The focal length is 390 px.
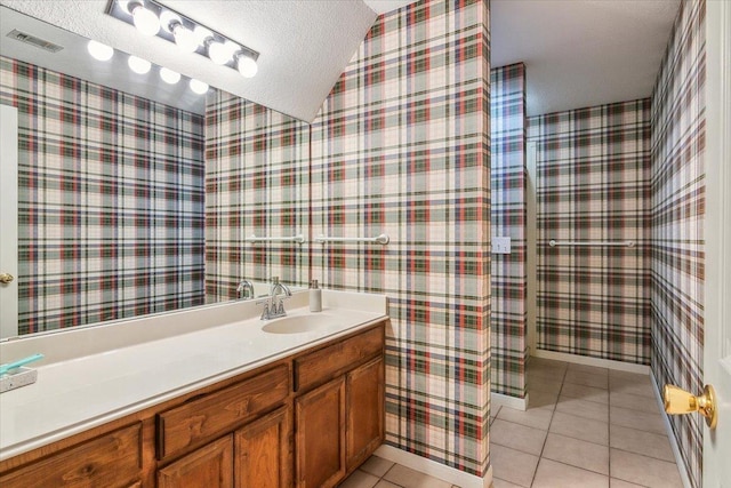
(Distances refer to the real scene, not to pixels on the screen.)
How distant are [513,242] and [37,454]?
261cm

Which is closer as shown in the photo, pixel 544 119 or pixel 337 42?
pixel 337 42

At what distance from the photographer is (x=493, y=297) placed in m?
2.80

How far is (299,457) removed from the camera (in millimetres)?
1516

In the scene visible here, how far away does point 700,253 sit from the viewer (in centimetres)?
158

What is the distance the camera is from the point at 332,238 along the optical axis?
7.34ft

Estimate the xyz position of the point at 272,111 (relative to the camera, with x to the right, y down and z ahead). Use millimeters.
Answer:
(-523, -744, 2211)

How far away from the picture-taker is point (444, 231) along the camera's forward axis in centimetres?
191

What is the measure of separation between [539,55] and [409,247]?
1.69 meters

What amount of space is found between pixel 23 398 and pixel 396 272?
58.9 inches

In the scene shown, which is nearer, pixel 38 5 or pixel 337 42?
pixel 38 5

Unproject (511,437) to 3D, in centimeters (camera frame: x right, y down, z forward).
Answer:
(86, 114, 232)

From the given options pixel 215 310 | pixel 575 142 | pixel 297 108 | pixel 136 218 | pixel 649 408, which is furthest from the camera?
pixel 575 142

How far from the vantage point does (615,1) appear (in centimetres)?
203

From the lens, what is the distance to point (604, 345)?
3.56 metres

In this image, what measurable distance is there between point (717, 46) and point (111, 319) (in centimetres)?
179

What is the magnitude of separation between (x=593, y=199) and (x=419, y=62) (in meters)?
2.49

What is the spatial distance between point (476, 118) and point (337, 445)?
1.61 meters

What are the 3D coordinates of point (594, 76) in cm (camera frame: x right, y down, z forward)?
(171, -126, 295)

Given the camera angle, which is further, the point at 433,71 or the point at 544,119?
the point at 544,119

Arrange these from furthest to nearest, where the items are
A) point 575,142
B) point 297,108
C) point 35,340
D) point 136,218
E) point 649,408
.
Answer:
1. point 575,142
2. point 649,408
3. point 297,108
4. point 136,218
5. point 35,340

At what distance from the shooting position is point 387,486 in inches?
73.0

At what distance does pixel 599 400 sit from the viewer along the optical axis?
2.82m
